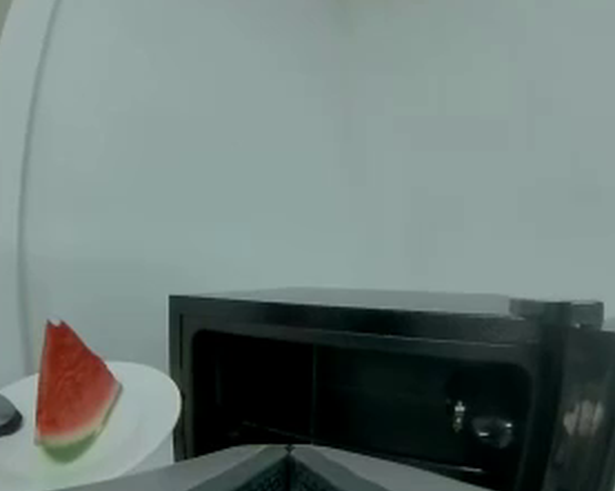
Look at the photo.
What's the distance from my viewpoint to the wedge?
Roughly 6.5 in.
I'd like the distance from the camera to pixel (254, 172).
Roughly 34.0 in.
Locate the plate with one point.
(147, 407)
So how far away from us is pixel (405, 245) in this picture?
Roughly 37.3 in.
